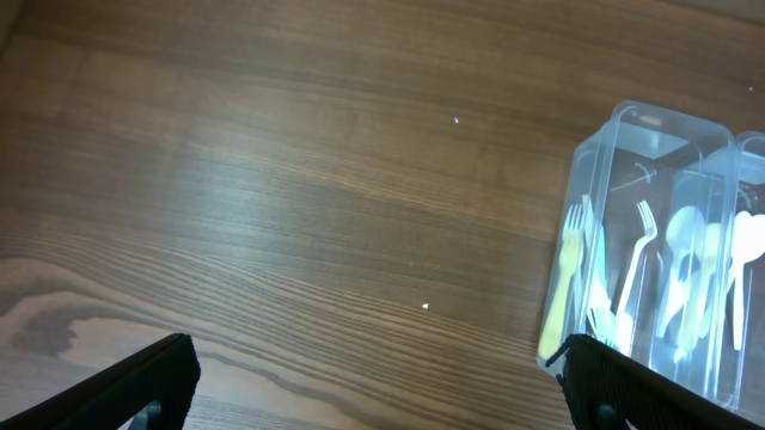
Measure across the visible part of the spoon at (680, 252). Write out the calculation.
Physical size ≈ 17.0 cm
Endpoints: (663, 336), (691, 205)
Size in pixels = √((691 − 663)² + (336 − 205)²) = 134 px
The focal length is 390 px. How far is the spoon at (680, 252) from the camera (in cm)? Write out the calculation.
Distance from the camera = focal length × physical size / size in pixels = 390 × 17.0 / 134 = 49.5 cm
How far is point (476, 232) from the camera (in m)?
0.480
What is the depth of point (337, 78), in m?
0.514
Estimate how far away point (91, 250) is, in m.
0.460
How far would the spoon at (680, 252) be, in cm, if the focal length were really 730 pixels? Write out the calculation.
Distance from the camera = focal length × physical size / size in pixels = 730 × 17.0 / 134 = 92.6 cm
